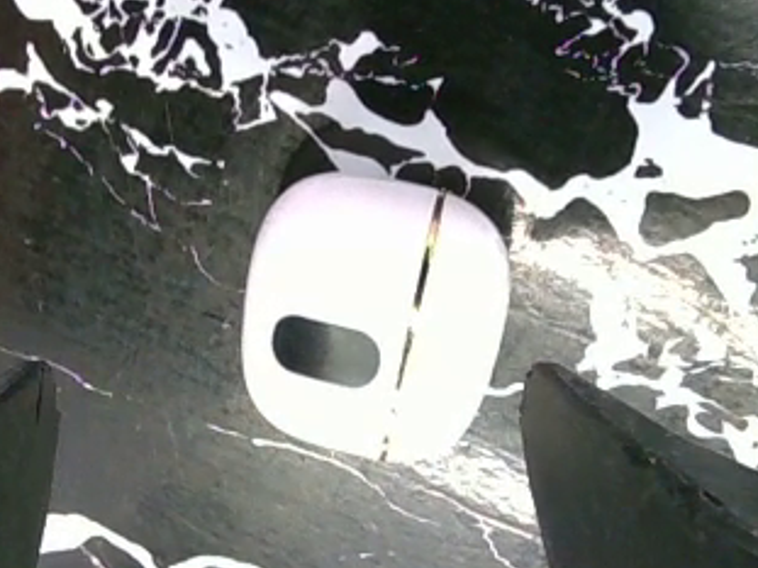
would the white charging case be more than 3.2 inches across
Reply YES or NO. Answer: NO
